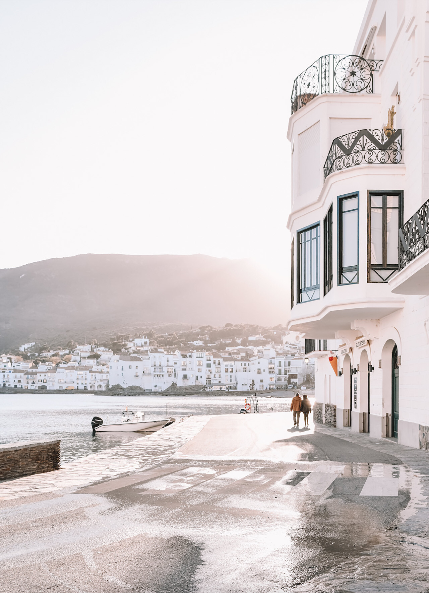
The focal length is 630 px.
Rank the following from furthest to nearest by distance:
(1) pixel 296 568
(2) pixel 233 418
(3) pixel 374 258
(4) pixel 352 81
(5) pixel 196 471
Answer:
1. (2) pixel 233 418
2. (4) pixel 352 81
3. (3) pixel 374 258
4. (5) pixel 196 471
5. (1) pixel 296 568

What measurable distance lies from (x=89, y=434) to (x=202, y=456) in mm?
41228

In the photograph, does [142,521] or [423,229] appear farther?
[423,229]

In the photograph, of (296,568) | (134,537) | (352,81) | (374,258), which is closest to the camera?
(296,568)

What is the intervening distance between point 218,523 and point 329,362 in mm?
26493

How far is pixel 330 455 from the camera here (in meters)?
15.7

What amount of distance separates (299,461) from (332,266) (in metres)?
7.57

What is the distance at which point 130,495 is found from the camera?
9.81 metres

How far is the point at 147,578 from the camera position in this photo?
211 inches

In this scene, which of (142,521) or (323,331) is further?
(323,331)

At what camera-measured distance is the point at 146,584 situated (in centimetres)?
523

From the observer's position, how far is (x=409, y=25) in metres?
17.5

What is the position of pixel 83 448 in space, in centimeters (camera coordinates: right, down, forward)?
(-835, 974, 4034)

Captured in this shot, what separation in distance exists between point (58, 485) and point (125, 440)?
3489cm

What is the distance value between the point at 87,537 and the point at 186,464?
7.25m

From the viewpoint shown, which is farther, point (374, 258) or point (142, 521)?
point (374, 258)

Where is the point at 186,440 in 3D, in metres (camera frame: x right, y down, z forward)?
(-0.95, 4.87, 21.39)

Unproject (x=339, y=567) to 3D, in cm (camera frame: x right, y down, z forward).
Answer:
(112, 244, 567)

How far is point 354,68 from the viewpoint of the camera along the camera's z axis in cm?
2562

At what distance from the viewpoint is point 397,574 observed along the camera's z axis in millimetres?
5469

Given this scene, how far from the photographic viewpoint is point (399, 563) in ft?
19.1

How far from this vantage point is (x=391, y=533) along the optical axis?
7.02m

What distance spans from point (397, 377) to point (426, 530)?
43.7 ft
